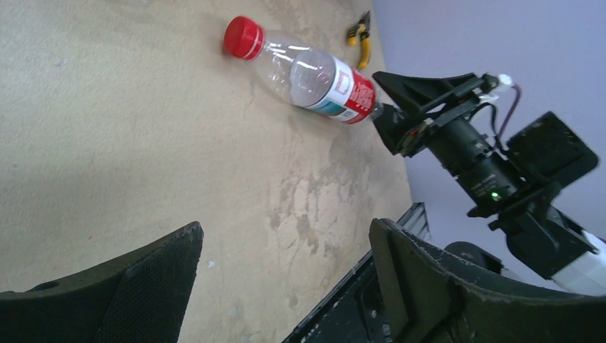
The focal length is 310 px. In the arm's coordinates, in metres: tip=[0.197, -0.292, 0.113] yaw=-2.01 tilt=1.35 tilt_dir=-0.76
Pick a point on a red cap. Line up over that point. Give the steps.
Red cap: at (245, 35)
Spot straight below the gripper: (171, 239)
Gap right in the image ≈ 0.019 m
Gap up in the image ≈ 0.168 m
Image right, in the arm's axes = (cos(yaw), sin(yaw)) = (cos(-2.01), sin(-2.01)) = (-0.425, -0.905)
Image up, in the arm's axes = (-sin(yaw), cos(yaw)) = (0.905, -0.425)
Move = gap right × image right + gap up × image up = 0.019 × (-0.425, -0.905) + 0.168 × (0.905, -0.425) = (0.144, -0.089) m
Target = tip + move = (0.197, -0.292) + (0.144, -0.089) = (0.341, -0.381) m
Length of the move = √(0.144² + (-0.089)²) = 0.169 m
Lined up already (within 0.02 m)? 0.169 ≥ 0.02, so no
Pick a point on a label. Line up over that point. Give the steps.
Label: at (346, 103)
Spot straight below the gripper: (171, 239)
Gap right in the image ≈ 0.152 m
Gap up in the image ≈ 0.162 m
Image right, in the arm's axes = (cos(yaw), sin(yaw)) = (cos(-2.01), sin(-2.01)) = (-0.425, -0.905)
Image up, in the arm's axes = (-sin(yaw), cos(yaw)) = (0.905, -0.425)
Move = gap right × image right + gap up × image up = 0.152 × (-0.425, -0.905) + 0.162 × (0.905, -0.425) = (0.082, -0.206) m
Target = tip + move = (0.197, -0.292) + (0.082, -0.206) = (0.279, -0.498) m
Length of the move = √(0.082² + (-0.206)²) = 0.222 m
Lined up already (within 0.02 m)? 0.222 ≥ 0.02, so no
